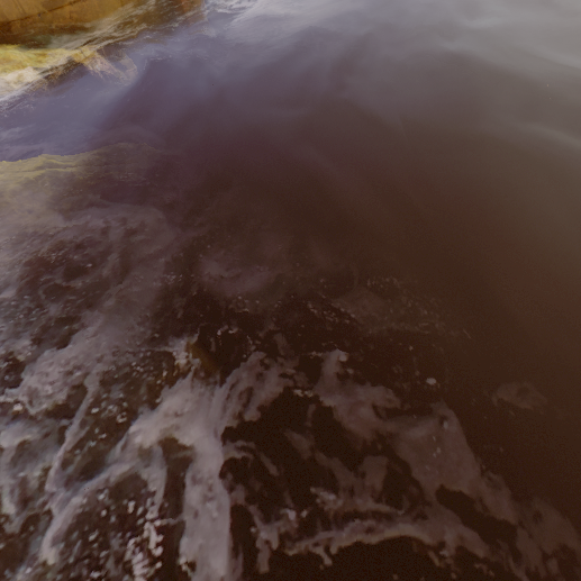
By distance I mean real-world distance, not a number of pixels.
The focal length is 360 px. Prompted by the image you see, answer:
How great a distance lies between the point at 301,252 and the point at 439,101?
285 cm

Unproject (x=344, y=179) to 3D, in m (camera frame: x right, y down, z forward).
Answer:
(0.53, -1.11, 3.55)

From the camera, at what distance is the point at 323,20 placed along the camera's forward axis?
6734 mm

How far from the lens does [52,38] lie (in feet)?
17.0

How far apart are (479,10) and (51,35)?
6.82m

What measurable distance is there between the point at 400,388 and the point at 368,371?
21 centimetres

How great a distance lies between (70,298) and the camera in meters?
2.71

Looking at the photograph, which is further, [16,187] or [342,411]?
[16,187]

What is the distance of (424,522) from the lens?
177cm

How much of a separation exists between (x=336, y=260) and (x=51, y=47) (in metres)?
5.62

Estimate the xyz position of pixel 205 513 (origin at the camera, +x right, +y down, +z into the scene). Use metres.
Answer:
(-0.40, 1.02, 1.67)

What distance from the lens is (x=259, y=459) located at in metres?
2.04

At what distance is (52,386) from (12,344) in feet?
2.19

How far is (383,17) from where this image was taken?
21.0 feet

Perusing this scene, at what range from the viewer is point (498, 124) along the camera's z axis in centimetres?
381

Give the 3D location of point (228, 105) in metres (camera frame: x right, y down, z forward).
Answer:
(-0.87, -2.60, 4.95)

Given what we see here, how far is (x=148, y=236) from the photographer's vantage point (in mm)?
3104

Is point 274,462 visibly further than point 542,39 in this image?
No

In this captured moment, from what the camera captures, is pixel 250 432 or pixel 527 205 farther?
pixel 527 205

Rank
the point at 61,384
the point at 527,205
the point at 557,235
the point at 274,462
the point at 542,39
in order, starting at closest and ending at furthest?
the point at 274,462
the point at 61,384
the point at 557,235
the point at 527,205
the point at 542,39

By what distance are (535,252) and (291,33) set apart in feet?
20.2

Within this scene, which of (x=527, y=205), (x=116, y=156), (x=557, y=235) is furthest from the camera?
(x=116, y=156)

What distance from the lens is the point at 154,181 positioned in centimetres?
347
